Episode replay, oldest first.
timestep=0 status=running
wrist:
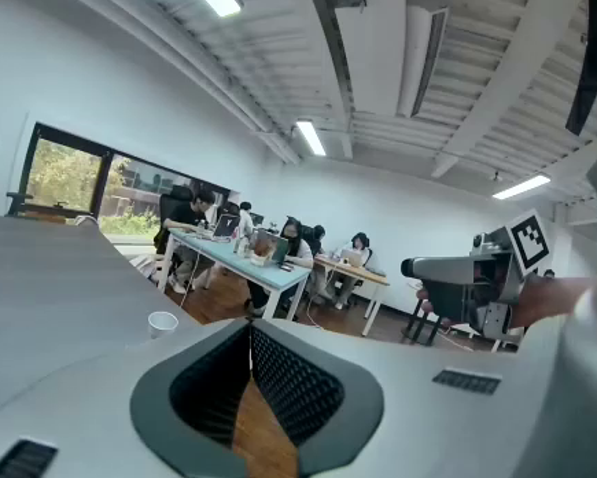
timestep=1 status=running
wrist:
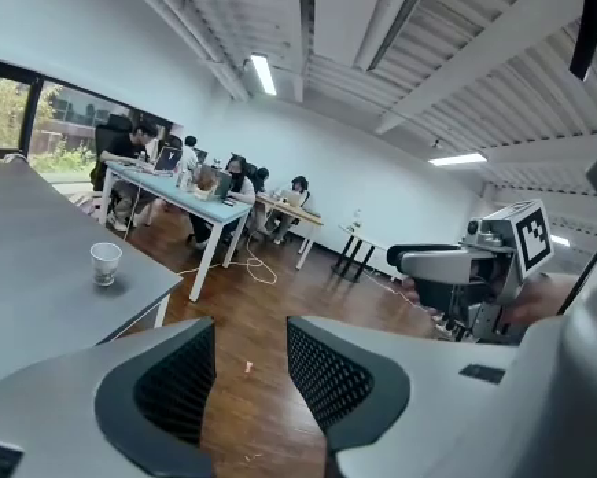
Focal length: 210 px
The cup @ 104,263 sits 0.3 m from the camera.
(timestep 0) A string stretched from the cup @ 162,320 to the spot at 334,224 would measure 4.0 m.
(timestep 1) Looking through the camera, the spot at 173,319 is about 1.2 m away.
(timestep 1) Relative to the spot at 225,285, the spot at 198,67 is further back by 0.8 m.
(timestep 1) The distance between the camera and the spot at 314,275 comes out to 3.1 m.
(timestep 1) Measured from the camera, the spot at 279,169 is 4.1 m away.
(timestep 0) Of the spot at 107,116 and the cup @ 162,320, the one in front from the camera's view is the cup @ 162,320.
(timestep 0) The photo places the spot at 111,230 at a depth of 2.0 m.
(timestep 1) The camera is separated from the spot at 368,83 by 2.8 m.
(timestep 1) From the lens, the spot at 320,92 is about 3.7 m away.
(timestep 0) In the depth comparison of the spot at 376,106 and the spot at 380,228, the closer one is the spot at 376,106.
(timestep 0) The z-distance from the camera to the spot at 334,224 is 4.3 m.
